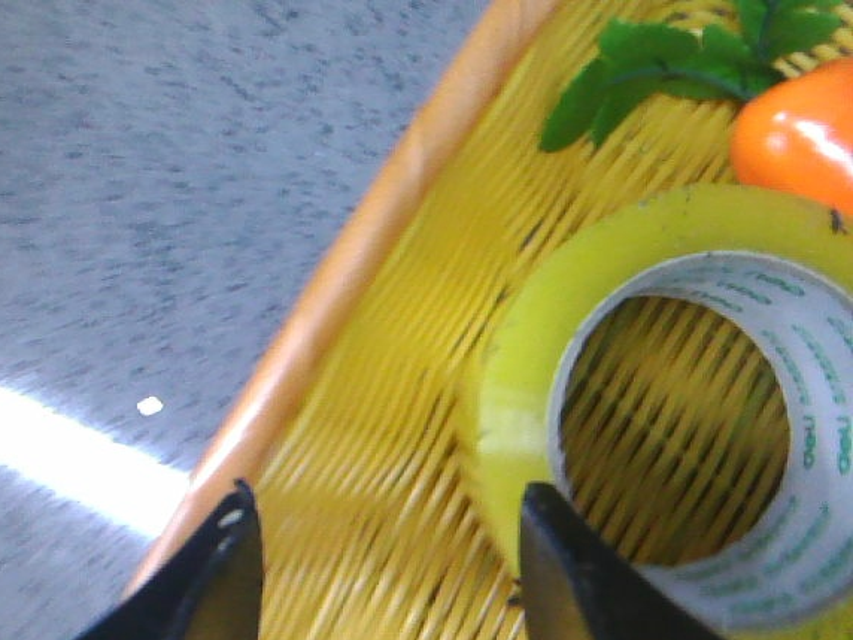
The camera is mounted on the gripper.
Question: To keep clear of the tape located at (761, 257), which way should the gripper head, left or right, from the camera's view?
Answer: left

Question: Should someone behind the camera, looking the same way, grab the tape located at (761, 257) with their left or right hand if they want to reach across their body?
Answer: left

